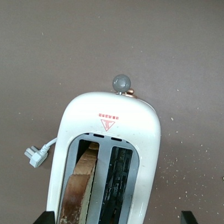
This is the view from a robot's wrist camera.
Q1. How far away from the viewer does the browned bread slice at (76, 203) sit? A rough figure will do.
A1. 21 cm or so.

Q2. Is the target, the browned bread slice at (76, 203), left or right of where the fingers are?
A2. Left, as far as I can tell.

